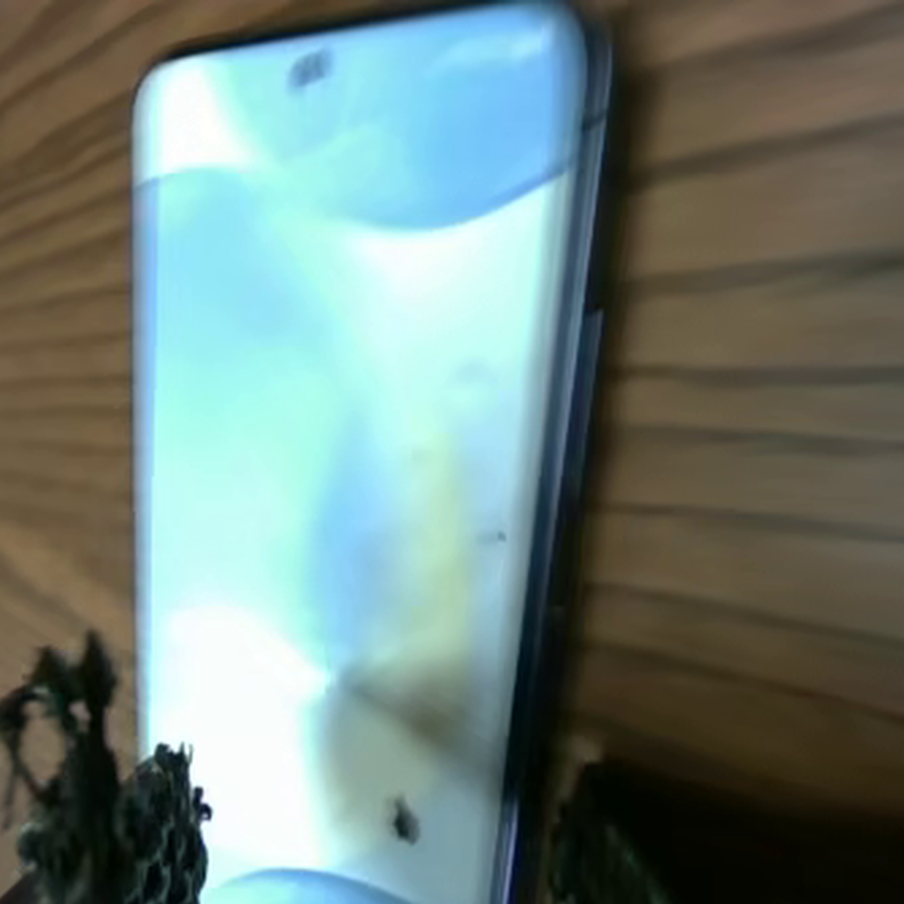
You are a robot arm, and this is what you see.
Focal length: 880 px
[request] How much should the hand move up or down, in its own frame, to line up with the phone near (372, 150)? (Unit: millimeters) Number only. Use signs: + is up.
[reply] 64
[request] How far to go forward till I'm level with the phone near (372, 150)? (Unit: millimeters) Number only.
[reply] 35
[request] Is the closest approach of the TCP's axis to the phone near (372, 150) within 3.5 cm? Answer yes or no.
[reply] No
